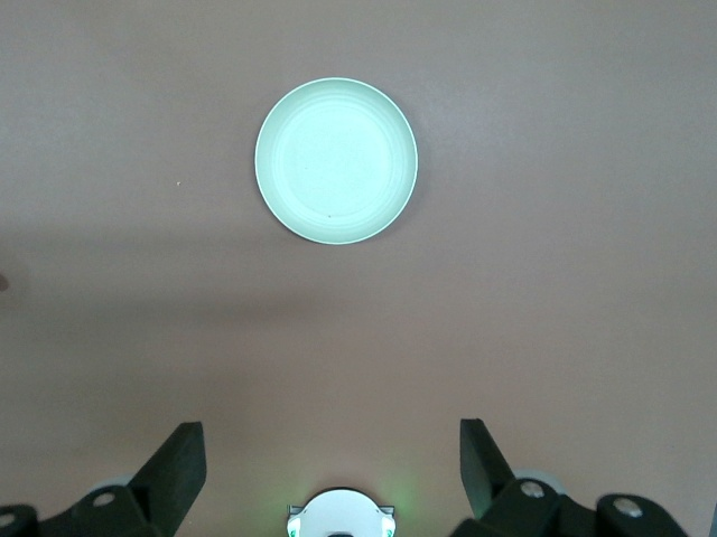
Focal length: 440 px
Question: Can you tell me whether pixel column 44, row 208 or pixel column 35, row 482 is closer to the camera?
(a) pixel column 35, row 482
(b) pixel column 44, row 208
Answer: b

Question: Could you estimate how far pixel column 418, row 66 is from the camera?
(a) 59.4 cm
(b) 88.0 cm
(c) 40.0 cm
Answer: a

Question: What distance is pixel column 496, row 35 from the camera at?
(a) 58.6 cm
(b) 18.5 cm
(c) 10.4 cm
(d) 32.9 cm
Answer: a

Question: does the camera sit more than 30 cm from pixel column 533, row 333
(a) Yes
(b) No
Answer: a

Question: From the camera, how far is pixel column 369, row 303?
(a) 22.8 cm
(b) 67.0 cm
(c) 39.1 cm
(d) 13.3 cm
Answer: b

